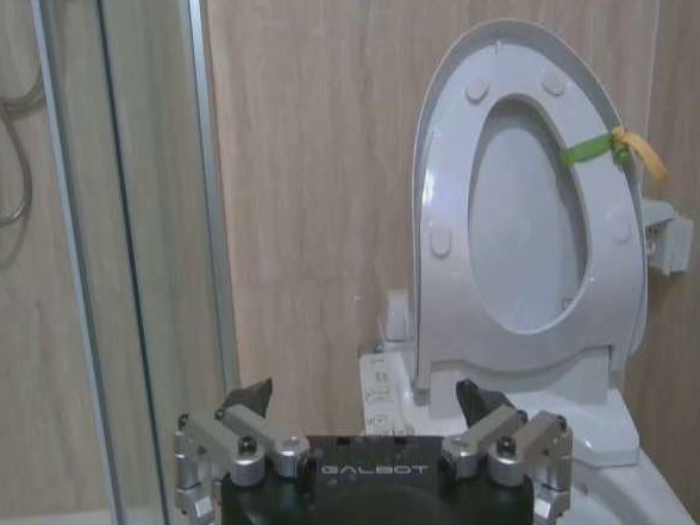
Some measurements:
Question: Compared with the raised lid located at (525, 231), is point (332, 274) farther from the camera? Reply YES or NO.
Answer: YES

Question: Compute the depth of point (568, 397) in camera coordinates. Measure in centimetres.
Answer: about 66.0 centimetres

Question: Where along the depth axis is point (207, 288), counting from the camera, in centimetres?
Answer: about 76.9 centimetres

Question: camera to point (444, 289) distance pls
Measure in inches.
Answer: about 24.7 inches

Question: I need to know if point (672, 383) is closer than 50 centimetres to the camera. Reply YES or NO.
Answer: NO

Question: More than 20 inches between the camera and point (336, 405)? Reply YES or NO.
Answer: YES

